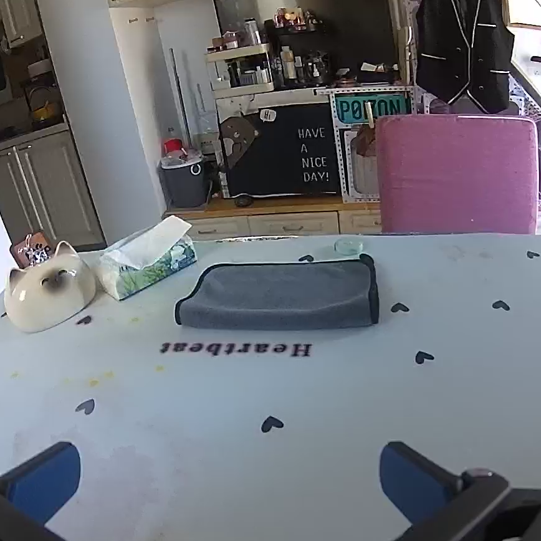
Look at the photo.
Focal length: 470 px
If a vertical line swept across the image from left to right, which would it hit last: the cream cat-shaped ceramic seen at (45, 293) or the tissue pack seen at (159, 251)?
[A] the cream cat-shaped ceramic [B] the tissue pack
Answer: B
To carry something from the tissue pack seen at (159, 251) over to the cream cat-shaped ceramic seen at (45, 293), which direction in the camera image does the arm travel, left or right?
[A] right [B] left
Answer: B
